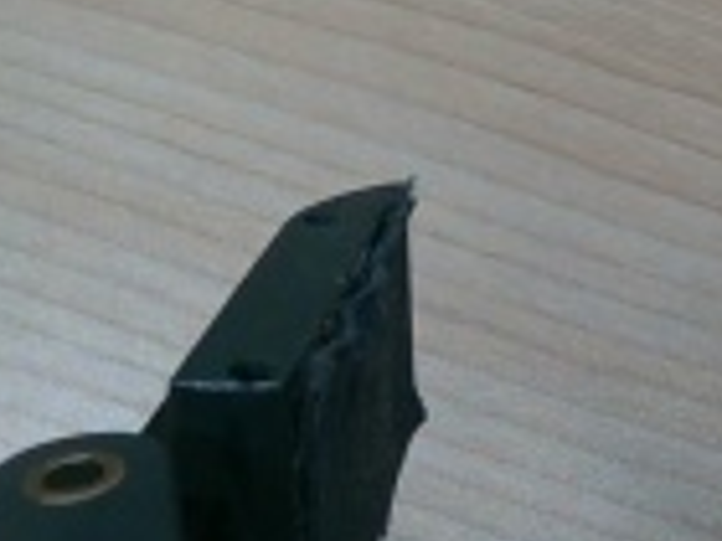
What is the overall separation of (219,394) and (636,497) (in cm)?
7.8

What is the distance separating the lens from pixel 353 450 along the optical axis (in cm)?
8.5

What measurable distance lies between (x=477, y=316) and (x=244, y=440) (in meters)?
0.079

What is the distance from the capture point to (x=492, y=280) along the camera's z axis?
0.498ft

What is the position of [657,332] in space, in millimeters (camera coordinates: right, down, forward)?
(39, 8, 146)

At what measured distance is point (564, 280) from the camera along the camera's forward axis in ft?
0.495

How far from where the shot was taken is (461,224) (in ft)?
0.513

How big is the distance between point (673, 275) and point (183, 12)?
0.085 meters

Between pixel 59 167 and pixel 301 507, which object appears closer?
pixel 301 507

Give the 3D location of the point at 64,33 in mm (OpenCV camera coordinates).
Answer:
(-43, -36, 178)

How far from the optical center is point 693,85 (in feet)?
0.542

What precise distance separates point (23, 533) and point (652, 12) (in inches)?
5.32

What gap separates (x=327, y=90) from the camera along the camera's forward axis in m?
0.170

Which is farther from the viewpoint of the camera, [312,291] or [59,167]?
[59,167]

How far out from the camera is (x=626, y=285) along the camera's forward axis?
0.149 meters

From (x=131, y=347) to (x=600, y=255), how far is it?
62mm

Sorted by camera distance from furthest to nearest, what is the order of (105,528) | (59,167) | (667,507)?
1. (59,167)
2. (667,507)
3. (105,528)

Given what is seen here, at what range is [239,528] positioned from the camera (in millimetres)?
76

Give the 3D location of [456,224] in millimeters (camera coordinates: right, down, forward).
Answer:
(14, -6, 157)

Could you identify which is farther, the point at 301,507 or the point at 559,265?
the point at 559,265

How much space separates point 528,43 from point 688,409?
0.209 ft

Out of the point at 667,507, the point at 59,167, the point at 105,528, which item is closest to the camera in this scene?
the point at 105,528

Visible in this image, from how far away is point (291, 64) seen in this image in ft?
0.566
